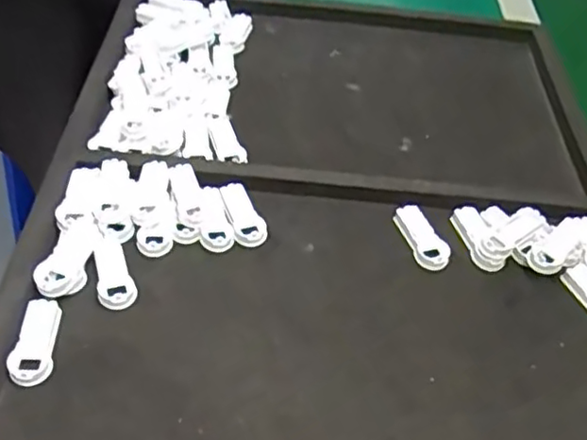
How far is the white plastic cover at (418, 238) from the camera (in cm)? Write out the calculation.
Endpoints: (396, 208), (444, 269)
Actual size ≈ 5.6 cm
Apparent size = √((444 − 396)² + (269 − 208)²) = 78 px
Focal length ≈ 640 px
Distance = focal length × actual size ÷ apparent size = 640 × 5.6 ÷ 78 = 45.9 cm
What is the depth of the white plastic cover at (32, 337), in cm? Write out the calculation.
Endpoints: (40, 298), (26, 387)
Actual size ≈ 5.4 cm
Apparent size = √((40 − 26)² + (387 − 298)²) = 90 px
Distance = focal length × actual size ÷ apparent size = 640 × 5.4 ÷ 90 = 38.4 cm
